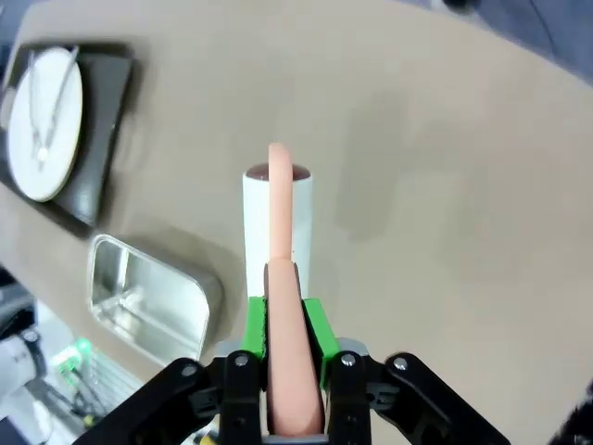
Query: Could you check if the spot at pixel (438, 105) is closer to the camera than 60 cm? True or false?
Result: true
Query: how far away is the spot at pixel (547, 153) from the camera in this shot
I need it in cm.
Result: 28.0
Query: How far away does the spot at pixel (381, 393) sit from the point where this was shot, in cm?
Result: 10.1
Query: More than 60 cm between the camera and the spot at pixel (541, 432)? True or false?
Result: false
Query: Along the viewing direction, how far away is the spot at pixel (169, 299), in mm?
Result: 423
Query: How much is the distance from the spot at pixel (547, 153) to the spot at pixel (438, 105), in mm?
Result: 132
